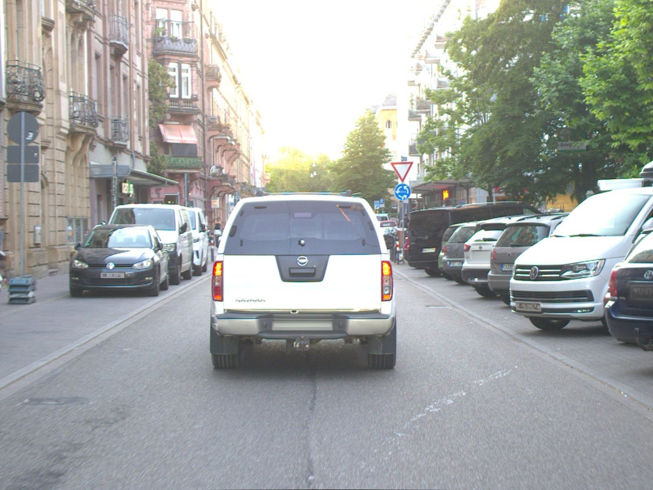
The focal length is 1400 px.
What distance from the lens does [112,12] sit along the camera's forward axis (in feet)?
156

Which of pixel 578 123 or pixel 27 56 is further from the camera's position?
pixel 578 123

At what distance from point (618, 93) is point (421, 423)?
27.6m

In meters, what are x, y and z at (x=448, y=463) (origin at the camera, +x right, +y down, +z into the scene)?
(0.77, 1.37, 8.87)

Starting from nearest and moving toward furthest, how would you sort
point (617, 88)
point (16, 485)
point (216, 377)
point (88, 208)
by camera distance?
point (16, 485) → point (216, 377) → point (617, 88) → point (88, 208)

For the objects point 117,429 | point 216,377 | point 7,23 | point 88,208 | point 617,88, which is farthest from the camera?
point 88,208

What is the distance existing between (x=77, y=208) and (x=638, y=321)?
28747mm

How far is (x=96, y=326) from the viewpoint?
19513 millimetres

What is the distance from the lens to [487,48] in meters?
48.0

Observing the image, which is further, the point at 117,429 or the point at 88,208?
the point at 88,208

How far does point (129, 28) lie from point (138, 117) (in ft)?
14.5

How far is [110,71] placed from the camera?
48073mm

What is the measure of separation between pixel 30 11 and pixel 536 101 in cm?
1924

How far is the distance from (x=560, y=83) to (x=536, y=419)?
1303 inches

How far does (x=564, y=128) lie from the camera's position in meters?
46.5

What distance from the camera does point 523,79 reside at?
47.4m

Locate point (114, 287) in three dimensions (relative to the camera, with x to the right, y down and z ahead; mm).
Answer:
(-4178, 828, 27531)

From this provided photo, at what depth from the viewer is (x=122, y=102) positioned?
4868 cm

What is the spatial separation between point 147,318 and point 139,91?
34773 millimetres

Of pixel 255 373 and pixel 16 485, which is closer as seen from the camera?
pixel 16 485

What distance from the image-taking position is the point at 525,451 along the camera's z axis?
9350mm

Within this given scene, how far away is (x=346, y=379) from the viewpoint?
13326mm

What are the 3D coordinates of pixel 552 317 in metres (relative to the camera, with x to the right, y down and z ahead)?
(2.99, 0.95, 18.54)
